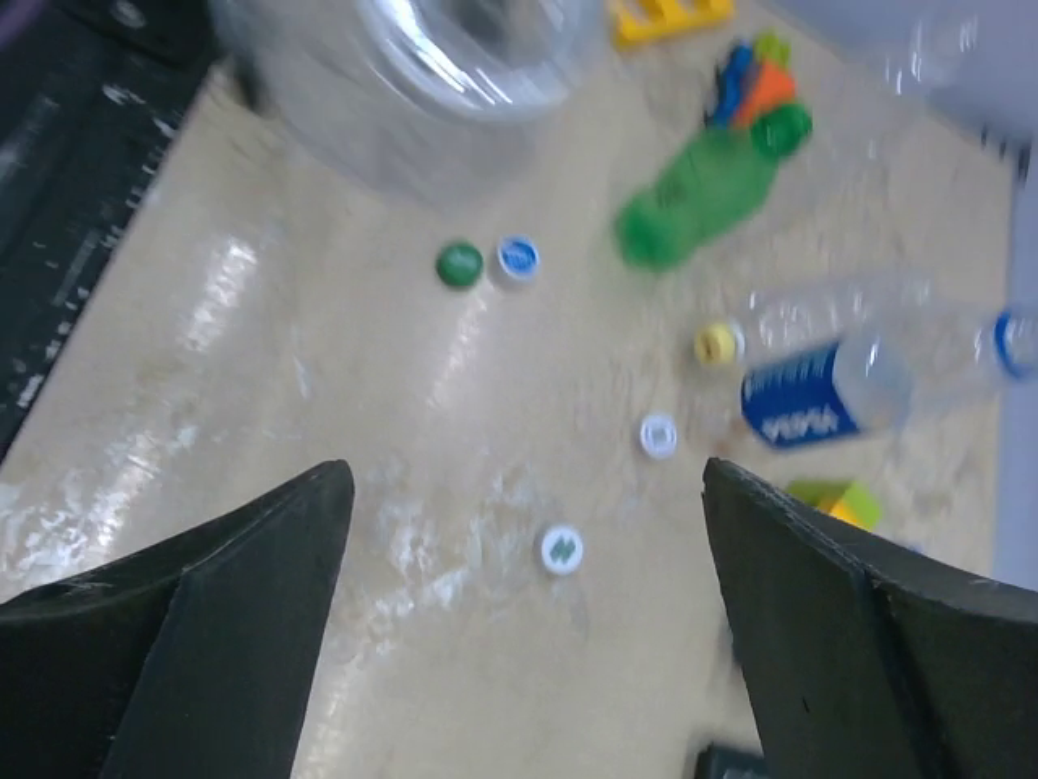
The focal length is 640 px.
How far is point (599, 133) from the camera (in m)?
0.487
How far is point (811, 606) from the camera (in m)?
0.092
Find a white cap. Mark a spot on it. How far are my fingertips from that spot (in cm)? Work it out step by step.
Where the fingertips would meet: at (525, 476), depth: about 14.9 cm
White cap: at (560, 542), depth: about 40.1 cm
Ahead = object depth - fingertip depth = 40.1 - 14.9 = 25.2 cm
Right of the fingertips: about 1.9 cm
Down from the fingertips: about 7.2 cm
Distance = sqrt(ahead^2 + right^2 + down^2) = sqrt(25.2^2 + 1.9^2 + 7.2^2) = 26.3 cm
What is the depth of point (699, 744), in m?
0.419
